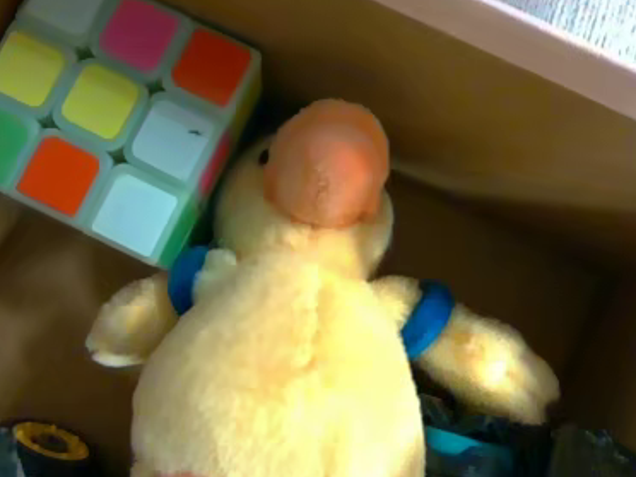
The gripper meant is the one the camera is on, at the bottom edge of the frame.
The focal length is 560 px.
For the plush seen at [277, 429], what's the left/right correction for the gripper in centimetres? -> Left 0.2 cm
Estimate the straight-line distance from the gripper tips to the colour cube seen at [110, 105]. Measure in centimetres. -> Approximately 8.7 cm
How far does the hand need to go straight ahead to be even with the plush seen at [277, 429] in centimetres? -> Approximately 0.5 cm
